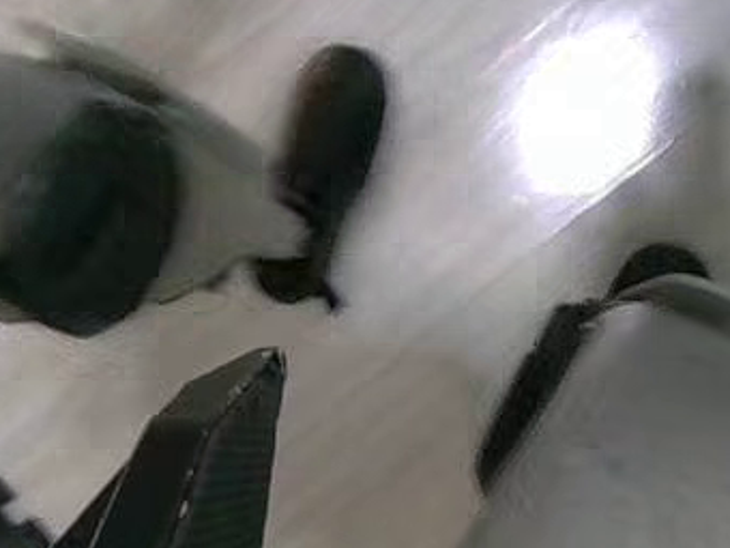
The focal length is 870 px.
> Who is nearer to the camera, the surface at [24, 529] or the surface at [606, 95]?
surface at [606, 95]
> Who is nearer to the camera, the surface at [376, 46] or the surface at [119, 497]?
surface at [119, 497]
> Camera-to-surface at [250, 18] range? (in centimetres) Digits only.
64.7
